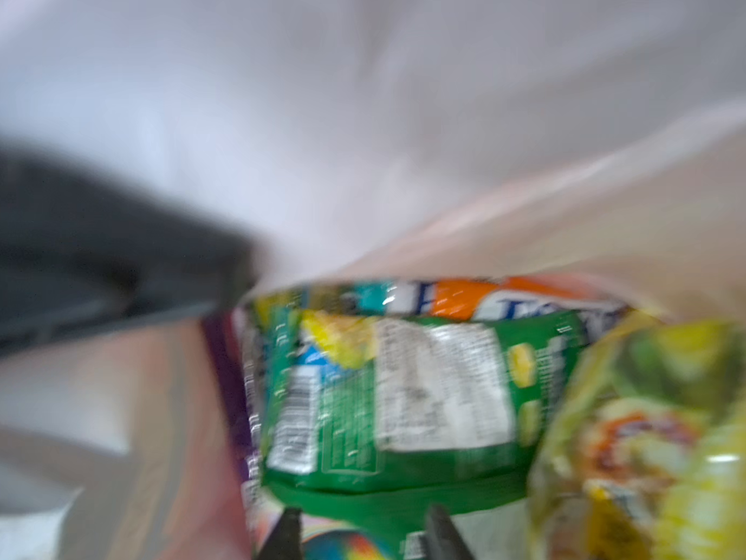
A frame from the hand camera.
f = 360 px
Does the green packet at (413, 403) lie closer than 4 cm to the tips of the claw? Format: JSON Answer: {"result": false}
